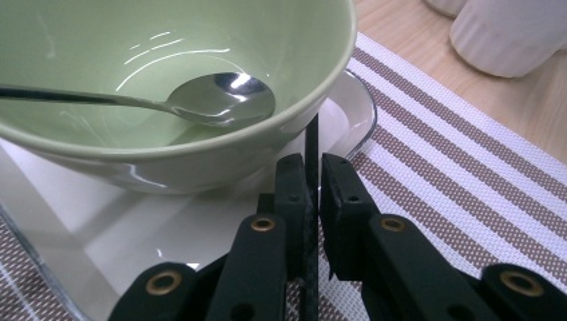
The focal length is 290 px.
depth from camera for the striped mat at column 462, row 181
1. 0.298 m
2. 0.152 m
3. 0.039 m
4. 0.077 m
2. 0.152 m
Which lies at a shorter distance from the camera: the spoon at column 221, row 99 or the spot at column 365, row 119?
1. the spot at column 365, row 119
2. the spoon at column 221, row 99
2. the spoon at column 221, row 99
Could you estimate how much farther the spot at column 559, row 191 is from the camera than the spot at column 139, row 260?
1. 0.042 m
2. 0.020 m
1. 0.042 m
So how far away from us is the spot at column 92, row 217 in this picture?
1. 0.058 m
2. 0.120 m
2. 0.120 m
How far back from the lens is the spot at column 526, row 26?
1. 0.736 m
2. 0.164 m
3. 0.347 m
2. 0.164 m
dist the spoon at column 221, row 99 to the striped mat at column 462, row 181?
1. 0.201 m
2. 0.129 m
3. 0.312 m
2. 0.129 m
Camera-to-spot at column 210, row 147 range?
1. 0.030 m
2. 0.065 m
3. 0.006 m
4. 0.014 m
2. 0.065 m
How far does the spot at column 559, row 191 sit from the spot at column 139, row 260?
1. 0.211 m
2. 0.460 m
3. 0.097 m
1. 0.211 m
